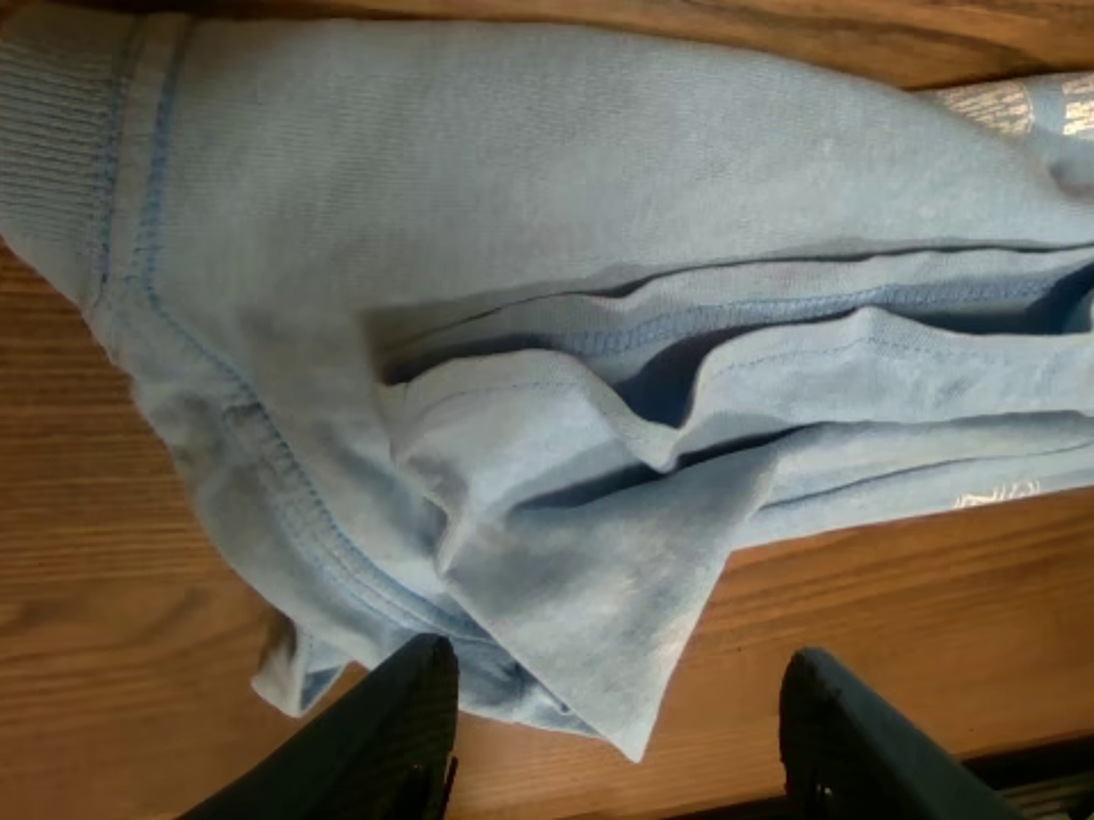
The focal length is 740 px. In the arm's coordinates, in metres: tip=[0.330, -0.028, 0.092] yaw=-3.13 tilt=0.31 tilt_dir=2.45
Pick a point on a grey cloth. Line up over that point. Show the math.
Grey cloth: at (580, 308)
Going straight down, the gripper lands at: (539, 371)
Gap right in the picture ≈ 0.011 m
Gap up in the picture ≈ 0.008 m
Picture right, in the arm's axes = (cos(yaw), sin(yaw)) = (cos(-3.13), sin(-3.13)) = (-1.000, -0.012)
Picture up, in the arm's axes = (-sin(yaw), cos(yaw)) = (0.012, -1.000)
Move = gap right × picture right + gap up × picture up = 0.011 × (-1.000, -0.012) + 0.008 × (0.012, -1.000) = (-0.011, -0.008) m
New position = tip + move = (0.330, -0.028) + (-0.011, -0.008) = (0.319, -0.036) m
Length of the move = √((-0.011)² + (-0.008)²) = 0.014 m
Already lined up (within 0.02 m)? 0.014 < 0.02, so yes
